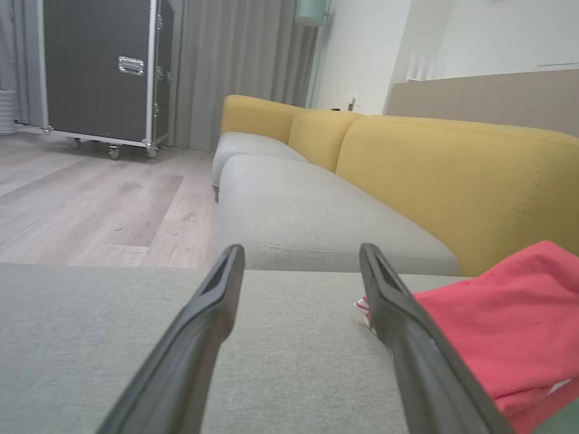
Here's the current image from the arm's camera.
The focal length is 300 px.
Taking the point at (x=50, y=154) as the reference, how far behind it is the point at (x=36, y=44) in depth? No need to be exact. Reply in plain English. In this image, the point at (x=36, y=44) is behind the point at (x=50, y=154) by roughly 22 inches.
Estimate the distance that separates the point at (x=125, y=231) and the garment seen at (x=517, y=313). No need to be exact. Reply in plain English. distance from the point at (x=125, y=231) to the garment seen at (x=517, y=313) is roughly 53 inches
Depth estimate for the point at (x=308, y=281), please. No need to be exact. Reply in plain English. The point at (x=308, y=281) appears at a camera distance of 16 inches.
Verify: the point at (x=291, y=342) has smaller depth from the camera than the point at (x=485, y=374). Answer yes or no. No
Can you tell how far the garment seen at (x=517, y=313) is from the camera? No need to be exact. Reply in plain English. The camera is separated from the garment seen at (x=517, y=313) by 9 inches.
